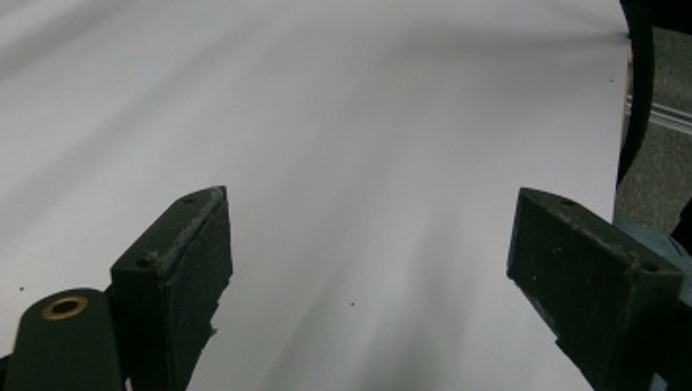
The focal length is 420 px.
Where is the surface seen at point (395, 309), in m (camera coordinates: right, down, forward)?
(0.016, 0.037, 0.137)

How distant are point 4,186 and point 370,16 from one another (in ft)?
0.644

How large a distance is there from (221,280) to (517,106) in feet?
0.539

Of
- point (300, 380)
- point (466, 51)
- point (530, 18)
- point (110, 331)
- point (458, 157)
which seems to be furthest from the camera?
point (530, 18)

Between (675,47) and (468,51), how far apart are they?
1.462 m

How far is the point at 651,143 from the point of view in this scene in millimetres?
1048

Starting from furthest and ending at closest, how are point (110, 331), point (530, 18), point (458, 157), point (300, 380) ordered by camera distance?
point (530, 18) > point (458, 157) > point (300, 380) > point (110, 331)

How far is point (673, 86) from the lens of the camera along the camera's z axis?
3.877ft

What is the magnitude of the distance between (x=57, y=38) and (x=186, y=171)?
0.417ft

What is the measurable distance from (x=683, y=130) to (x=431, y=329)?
1.270m

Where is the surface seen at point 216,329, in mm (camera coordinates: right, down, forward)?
(-40, 41, 128)

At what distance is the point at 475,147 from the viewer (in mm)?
183

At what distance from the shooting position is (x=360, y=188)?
0.166 m

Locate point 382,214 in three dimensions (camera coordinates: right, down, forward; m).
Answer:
(0.013, 0.007, 0.159)

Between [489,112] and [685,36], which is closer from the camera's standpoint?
[489,112]

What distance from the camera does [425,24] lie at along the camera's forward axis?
0.240 m

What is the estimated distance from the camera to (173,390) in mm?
69

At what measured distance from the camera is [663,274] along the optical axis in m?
0.067

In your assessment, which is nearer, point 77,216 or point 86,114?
point 77,216

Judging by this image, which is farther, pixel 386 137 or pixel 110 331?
pixel 386 137

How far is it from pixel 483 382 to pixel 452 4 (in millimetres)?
214

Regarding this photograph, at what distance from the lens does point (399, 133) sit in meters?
0.186

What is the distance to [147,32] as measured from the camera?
0.736 feet
